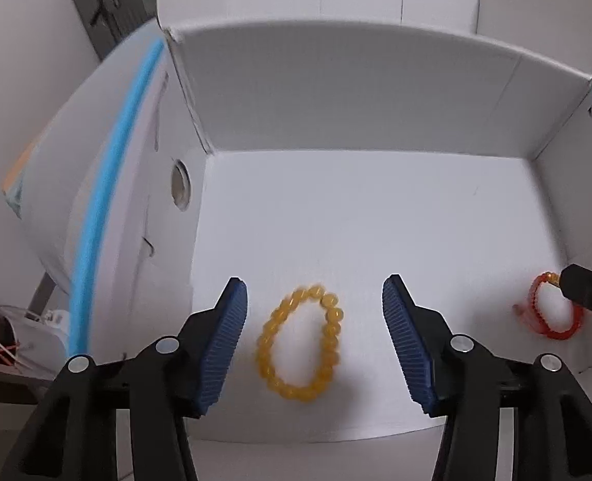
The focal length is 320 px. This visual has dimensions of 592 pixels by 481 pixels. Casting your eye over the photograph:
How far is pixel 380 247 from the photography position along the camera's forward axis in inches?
8.92

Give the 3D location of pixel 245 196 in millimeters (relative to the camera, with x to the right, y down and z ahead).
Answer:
(-39, -33, 242)

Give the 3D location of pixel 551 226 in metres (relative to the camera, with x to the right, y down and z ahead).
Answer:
(0.241, -0.007, 0.229)

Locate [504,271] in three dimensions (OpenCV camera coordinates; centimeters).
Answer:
(16.8, 2.9, 21.6)

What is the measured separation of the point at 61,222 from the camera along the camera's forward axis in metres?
0.253

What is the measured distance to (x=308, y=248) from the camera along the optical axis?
8.92 inches

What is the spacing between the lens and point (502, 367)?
0.212ft

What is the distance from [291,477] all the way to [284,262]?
15.5 centimetres

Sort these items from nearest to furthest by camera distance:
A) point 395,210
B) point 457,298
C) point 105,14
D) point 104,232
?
1. point 104,232
2. point 457,298
3. point 395,210
4. point 105,14

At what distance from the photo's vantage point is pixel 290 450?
17.7 cm

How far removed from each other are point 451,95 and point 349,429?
24.5 cm

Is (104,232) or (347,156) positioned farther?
(347,156)

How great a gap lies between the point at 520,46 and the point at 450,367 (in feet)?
1.220

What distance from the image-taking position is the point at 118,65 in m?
0.348

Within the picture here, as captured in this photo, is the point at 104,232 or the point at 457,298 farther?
the point at 457,298

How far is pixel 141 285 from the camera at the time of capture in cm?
14.4

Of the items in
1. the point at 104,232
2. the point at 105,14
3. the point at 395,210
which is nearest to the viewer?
the point at 104,232

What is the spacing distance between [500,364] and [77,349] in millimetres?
133

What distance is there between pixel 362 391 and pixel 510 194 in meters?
0.215

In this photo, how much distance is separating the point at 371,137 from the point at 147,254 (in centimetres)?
18.9

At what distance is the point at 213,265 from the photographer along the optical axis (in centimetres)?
22.3

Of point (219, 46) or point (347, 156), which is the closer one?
point (219, 46)

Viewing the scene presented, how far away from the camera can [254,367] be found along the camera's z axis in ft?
0.644
